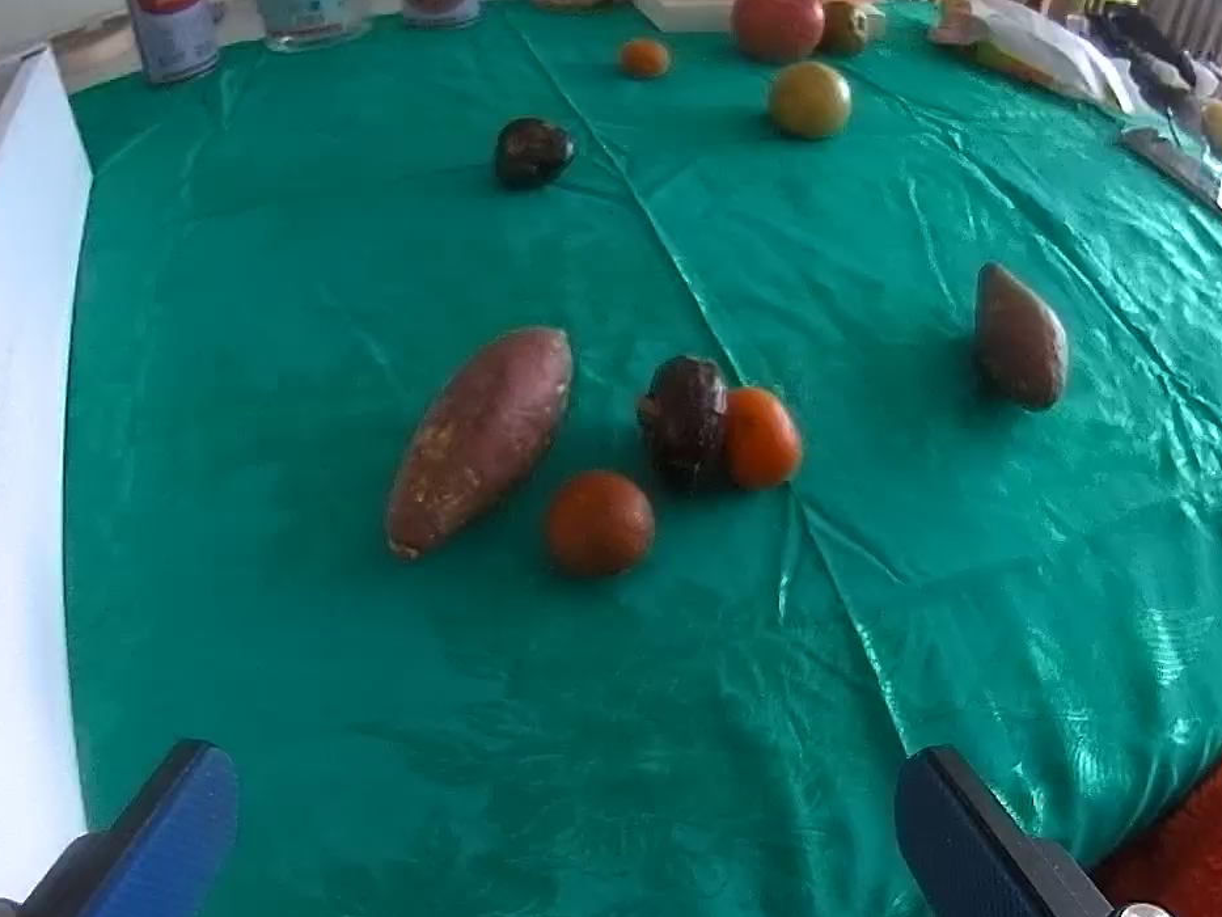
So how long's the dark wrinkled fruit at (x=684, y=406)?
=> 4.1 centimetres
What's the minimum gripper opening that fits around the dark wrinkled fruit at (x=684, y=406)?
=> 2.7 centimetres
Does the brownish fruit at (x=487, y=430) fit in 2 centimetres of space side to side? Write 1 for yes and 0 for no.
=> 0
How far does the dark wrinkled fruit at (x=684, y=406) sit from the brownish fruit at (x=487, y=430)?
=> 6.1 centimetres
